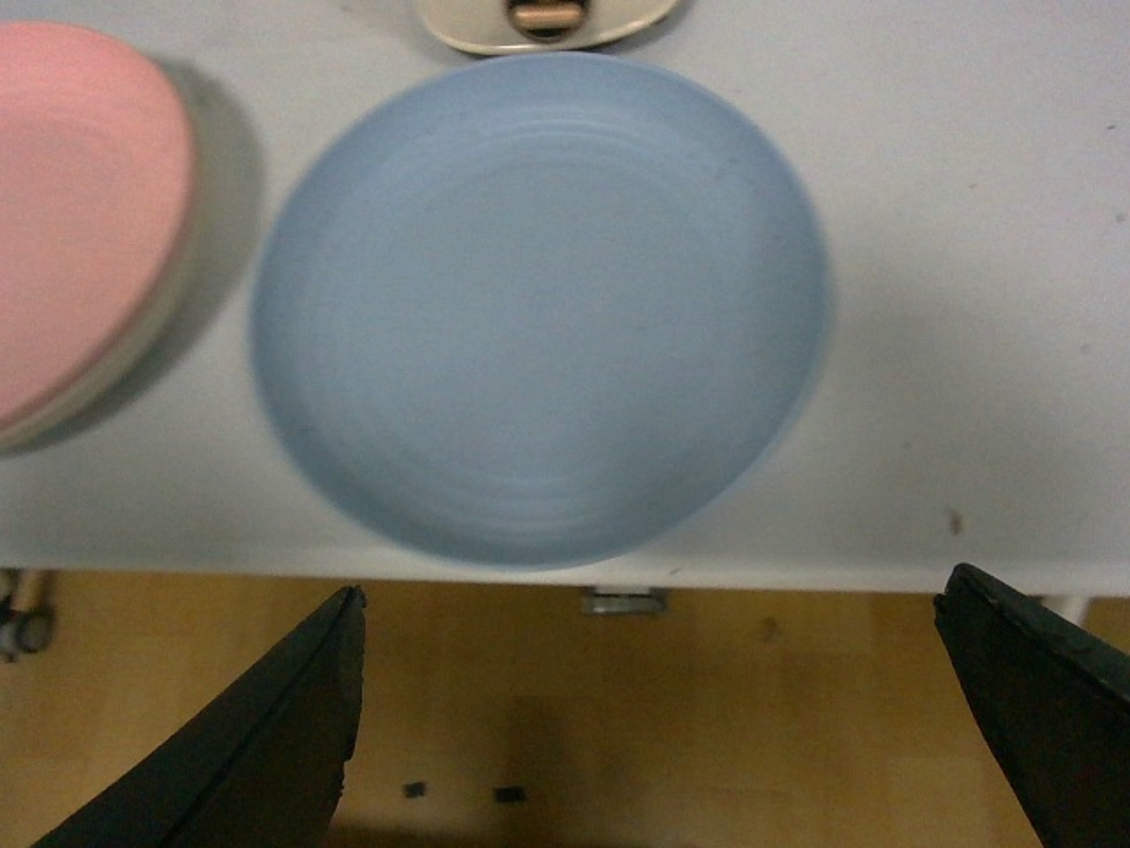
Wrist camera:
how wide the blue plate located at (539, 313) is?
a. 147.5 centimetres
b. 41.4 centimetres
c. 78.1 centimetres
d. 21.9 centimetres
d

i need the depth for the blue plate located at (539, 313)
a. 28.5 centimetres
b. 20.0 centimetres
a

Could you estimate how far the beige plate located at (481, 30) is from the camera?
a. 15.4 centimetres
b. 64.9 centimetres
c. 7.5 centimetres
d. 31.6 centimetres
d

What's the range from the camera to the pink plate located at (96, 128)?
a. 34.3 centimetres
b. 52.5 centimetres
a

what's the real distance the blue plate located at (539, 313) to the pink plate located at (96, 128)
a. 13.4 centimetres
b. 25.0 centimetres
b

